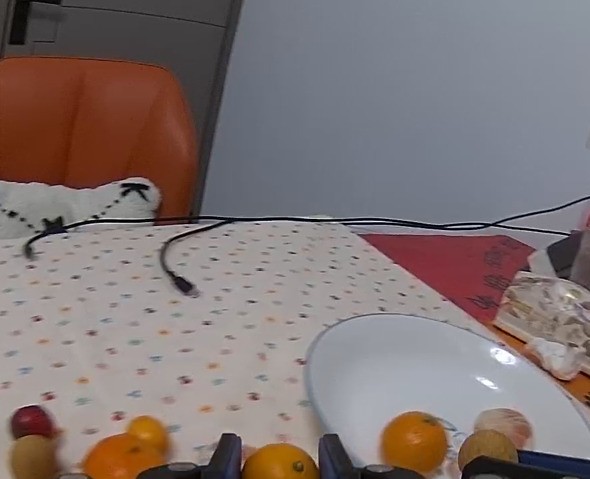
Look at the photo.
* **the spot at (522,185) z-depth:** 94.0 cm
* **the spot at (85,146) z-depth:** 83.7 cm
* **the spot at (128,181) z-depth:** 79.6 cm
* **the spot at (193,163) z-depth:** 81.9 cm
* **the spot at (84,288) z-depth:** 38.0 cm
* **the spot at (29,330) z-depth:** 30.8 cm
